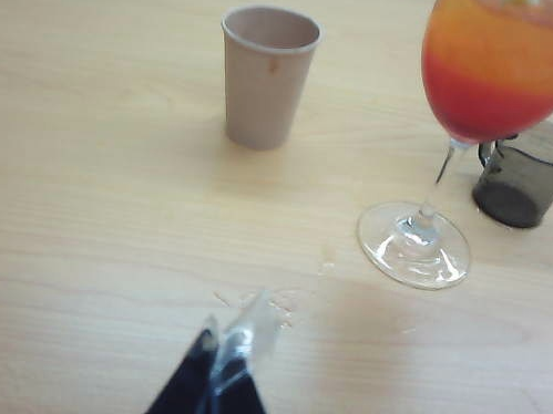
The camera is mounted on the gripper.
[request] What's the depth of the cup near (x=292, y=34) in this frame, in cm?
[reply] about 38.7 centimetres
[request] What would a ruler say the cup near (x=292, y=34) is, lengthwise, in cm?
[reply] about 10.8 centimetres
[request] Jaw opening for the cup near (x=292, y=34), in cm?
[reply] about 5.8 centimetres
